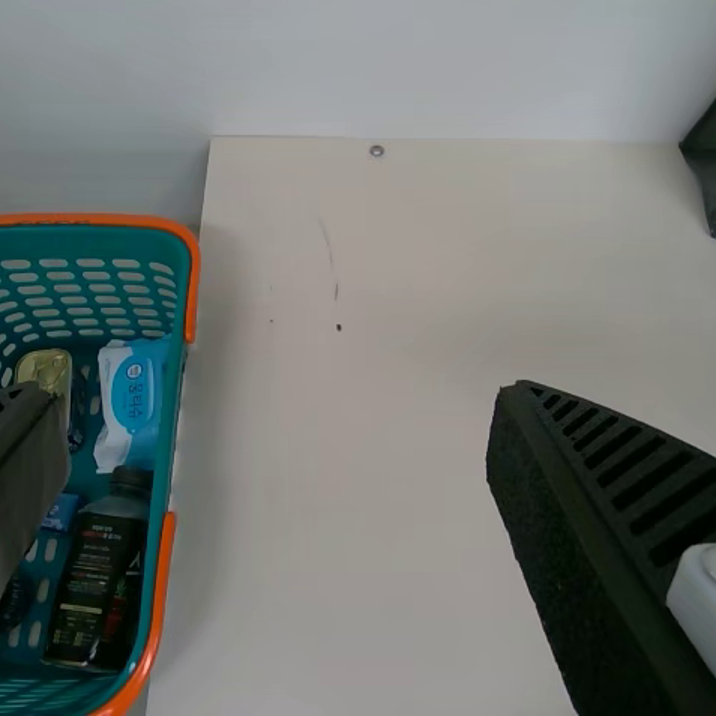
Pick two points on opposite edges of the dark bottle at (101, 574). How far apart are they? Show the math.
True size ≈ 16.1 cm
Edges: (86, 665), (120, 467)
Apparent size = √((120 - 86)² + (665 - 467)²) = 201 px
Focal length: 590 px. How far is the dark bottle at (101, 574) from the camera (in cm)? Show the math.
Depth = focal length × true size / apparent size = 590 × 16.1 / 201 = 47.3 cm
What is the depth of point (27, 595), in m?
0.520
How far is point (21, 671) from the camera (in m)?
0.484
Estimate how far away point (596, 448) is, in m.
0.092
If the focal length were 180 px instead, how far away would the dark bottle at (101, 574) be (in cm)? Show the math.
Depth = focal length × true size / apparent size = 180 × 16.1 / 201 = 14.4 cm
